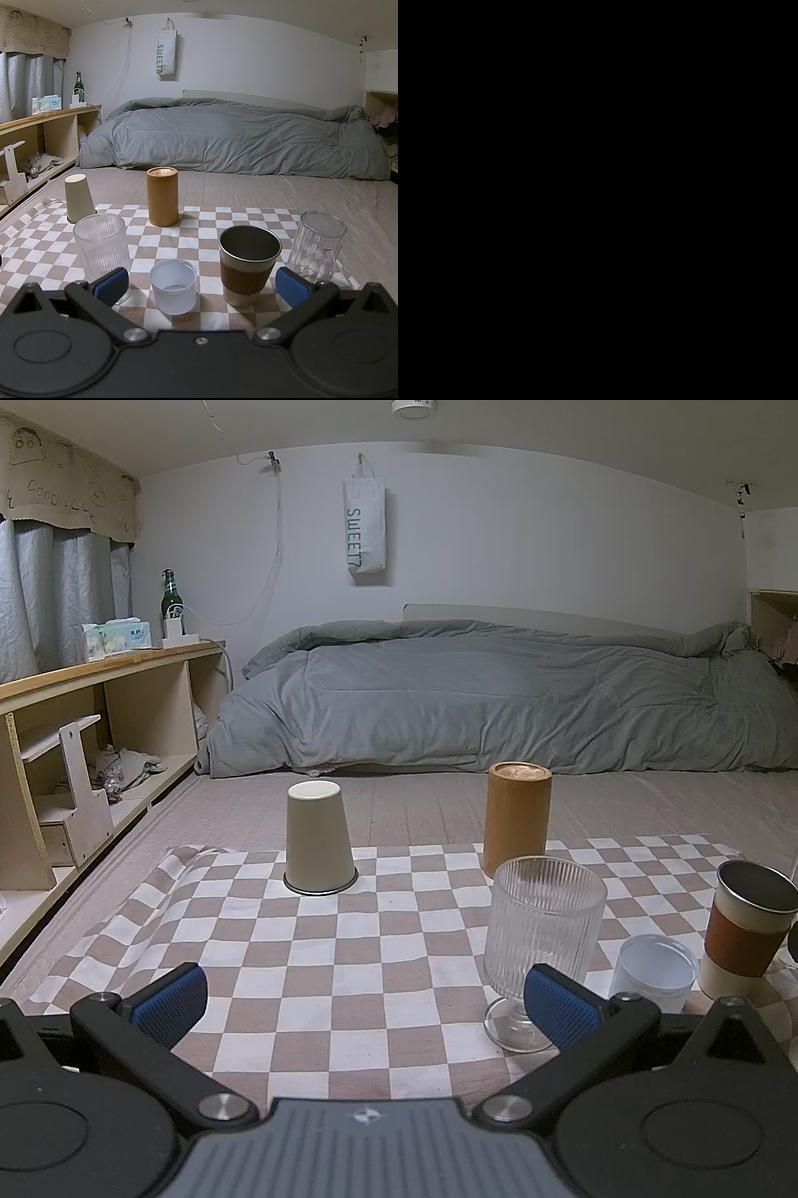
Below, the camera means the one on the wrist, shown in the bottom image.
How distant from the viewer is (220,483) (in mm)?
1223

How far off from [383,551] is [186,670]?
65.0 cm

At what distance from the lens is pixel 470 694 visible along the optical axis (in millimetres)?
1174

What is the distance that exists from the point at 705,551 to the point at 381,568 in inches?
48.98

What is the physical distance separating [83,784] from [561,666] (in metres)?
1.22

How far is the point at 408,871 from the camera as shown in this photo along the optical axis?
0.54 meters

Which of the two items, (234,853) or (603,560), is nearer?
(234,853)

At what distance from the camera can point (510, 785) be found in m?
0.48

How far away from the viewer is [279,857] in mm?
570

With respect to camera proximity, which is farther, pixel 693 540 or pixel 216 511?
pixel 693 540

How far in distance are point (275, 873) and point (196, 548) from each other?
4.159 feet

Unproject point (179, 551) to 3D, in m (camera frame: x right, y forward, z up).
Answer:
(-0.680, 1.280, 0.817)

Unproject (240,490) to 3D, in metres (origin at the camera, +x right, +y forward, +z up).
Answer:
(-0.474, 1.237, 0.997)

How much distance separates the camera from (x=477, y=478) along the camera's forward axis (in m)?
1.28

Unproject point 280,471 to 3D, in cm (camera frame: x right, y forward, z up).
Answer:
(-34.4, 122.8, 104.7)

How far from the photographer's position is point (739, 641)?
1.40m

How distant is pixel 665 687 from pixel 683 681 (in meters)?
0.11

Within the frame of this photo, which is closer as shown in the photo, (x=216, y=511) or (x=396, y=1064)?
(x=396, y=1064)

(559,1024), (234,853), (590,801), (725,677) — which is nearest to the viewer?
(559,1024)

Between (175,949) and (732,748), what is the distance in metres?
1.46

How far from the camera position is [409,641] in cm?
132.9

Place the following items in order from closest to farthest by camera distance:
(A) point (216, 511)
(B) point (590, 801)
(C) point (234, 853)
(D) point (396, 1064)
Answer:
(D) point (396, 1064)
(C) point (234, 853)
(B) point (590, 801)
(A) point (216, 511)

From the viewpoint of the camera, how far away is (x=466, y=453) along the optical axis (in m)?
1.25
